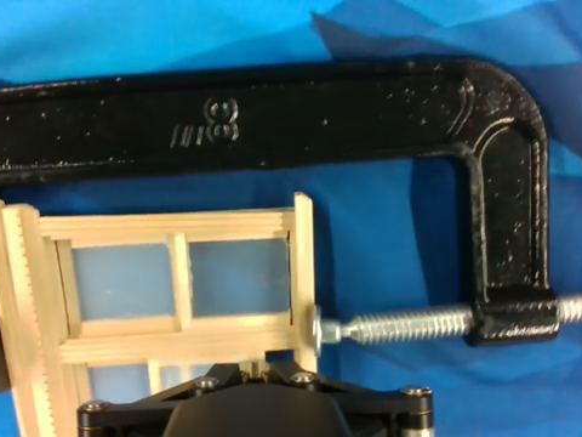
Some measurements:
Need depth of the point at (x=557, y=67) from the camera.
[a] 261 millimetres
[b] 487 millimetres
[a] 261 millimetres
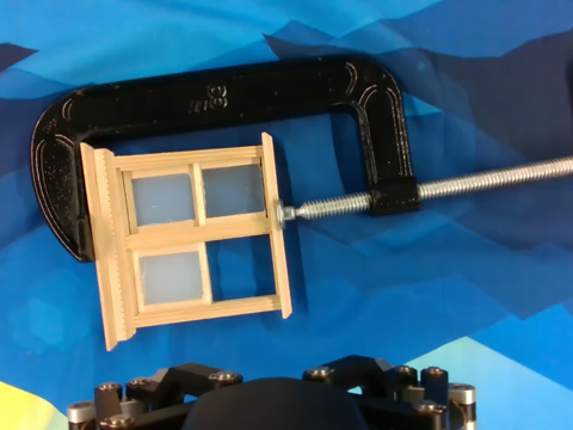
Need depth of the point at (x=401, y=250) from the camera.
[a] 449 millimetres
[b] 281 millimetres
[a] 449 millimetres
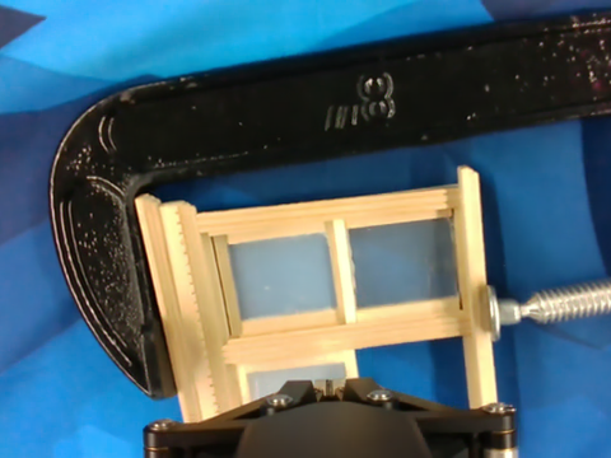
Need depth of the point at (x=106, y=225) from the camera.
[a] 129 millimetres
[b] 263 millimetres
[b] 263 millimetres
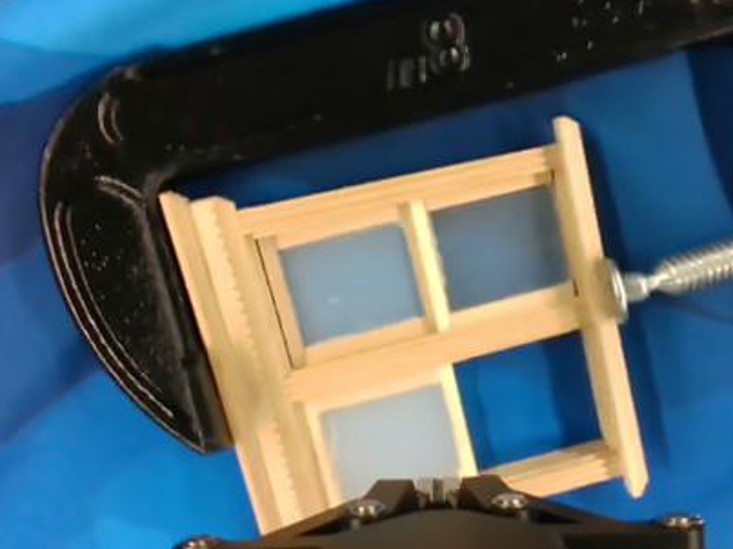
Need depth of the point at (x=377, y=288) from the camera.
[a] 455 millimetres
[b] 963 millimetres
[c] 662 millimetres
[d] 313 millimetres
[d] 313 millimetres
